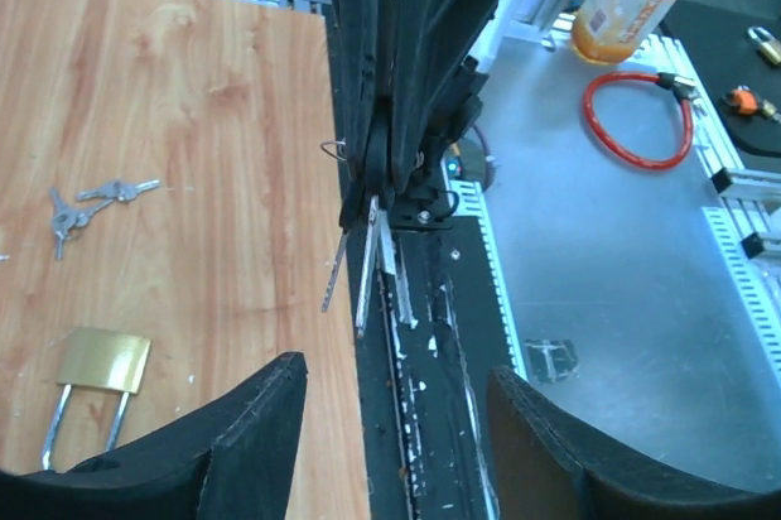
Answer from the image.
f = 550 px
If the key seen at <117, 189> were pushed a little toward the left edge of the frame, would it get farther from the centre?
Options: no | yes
yes
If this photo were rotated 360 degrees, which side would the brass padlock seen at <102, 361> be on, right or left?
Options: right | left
left
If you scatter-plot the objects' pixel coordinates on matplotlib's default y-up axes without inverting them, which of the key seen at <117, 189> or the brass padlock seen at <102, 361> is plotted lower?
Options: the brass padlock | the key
the key
